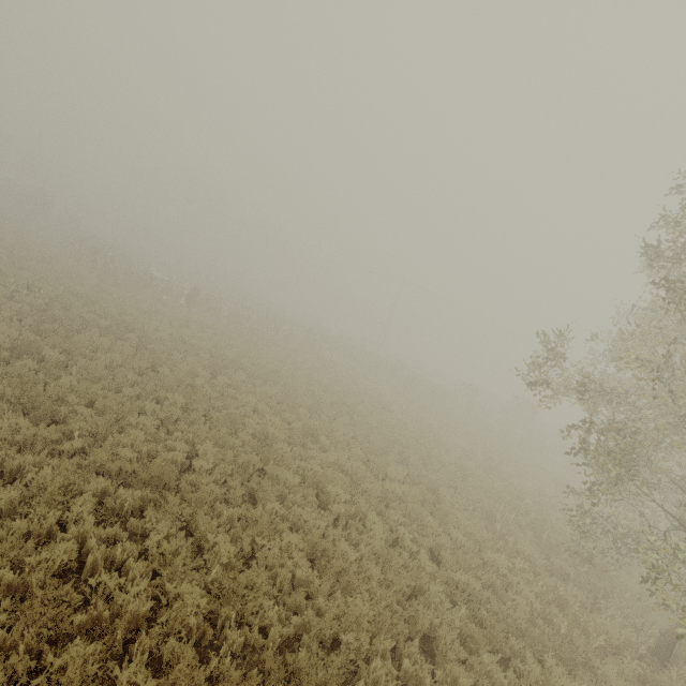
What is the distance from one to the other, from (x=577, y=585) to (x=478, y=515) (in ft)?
9.78

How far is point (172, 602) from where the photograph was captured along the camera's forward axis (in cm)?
489

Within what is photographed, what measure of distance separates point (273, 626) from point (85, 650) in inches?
95.3

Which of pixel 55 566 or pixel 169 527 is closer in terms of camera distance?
pixel 55 566

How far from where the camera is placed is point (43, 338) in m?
10.9

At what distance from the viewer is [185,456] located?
26.6ft

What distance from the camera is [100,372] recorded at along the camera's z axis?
9.86 meters

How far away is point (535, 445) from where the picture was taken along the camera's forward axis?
86.9ft

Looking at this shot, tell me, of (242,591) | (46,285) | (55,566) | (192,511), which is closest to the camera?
(55,566)

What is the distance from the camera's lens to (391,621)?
5785 millimetres

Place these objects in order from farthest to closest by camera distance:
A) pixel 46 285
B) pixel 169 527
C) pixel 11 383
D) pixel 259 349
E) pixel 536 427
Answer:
pixel 536 427 → pixel 259 349 → pixel 46 285 → pixel 11 383 → pixel 169 527

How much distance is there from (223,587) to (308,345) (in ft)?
80.5

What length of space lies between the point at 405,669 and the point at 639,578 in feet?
39.3

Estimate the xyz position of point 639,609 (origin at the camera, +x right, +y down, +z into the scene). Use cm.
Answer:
(842, 757, 974)

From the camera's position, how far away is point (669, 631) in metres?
7.68

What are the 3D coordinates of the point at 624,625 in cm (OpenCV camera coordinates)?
(708, 711, 863)

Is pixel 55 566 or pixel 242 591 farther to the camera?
pixel 242 591

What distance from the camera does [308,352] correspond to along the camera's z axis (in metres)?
27.9

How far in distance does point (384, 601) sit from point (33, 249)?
29.0 meters

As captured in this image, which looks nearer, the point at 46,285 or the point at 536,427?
the point at 46,285

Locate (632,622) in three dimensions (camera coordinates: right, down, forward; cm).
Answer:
(706, 680, 835)

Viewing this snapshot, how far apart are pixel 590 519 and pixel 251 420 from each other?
10.9 m

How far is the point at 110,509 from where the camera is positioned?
19.8 ft
